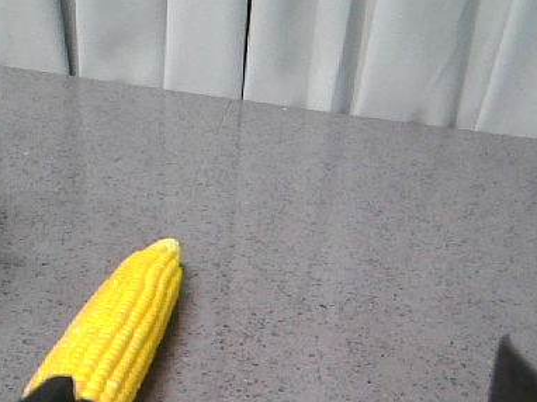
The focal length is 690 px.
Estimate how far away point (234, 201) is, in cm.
59.6
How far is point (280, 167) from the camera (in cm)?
65.9
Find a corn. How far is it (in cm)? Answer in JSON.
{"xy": [104, 350], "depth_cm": 36.0}
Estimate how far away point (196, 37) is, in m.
0.761
